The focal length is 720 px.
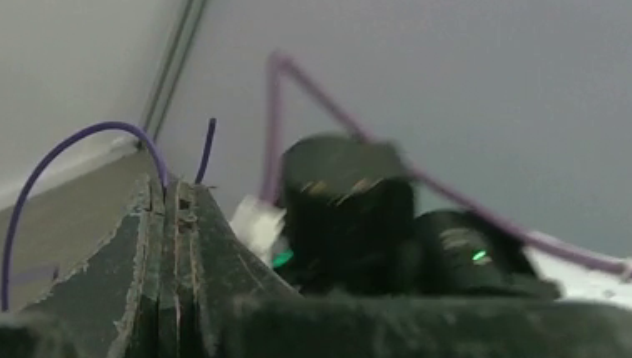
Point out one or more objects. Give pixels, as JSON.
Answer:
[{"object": "purple cable", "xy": [114, 125]}]

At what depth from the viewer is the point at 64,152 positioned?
1011 mm

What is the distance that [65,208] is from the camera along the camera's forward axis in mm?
978

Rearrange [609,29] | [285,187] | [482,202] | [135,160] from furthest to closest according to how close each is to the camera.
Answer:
1. [135,160]
2. [482,202]
3. [609,29]
4. [285,187]

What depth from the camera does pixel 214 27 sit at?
108.2 centimetres

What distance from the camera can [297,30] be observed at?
1.022 meters

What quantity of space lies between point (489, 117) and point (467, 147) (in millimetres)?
49

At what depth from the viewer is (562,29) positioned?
2.863 ft

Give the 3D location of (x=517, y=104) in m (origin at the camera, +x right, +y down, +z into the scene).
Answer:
(0.239, -0.093, 0.923)

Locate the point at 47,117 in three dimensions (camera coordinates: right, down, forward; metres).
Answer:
(-0.368, -0.082, 0.943)

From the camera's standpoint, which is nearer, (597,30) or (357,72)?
(597,30)

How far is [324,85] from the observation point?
103.1cm

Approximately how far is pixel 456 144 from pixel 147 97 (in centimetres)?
48.9

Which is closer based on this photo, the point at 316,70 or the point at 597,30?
the point at 597,30

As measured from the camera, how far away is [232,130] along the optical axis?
44.38 inches

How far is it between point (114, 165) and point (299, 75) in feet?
1.068

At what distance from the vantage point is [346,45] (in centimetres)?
99.7

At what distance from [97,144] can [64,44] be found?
0.250m
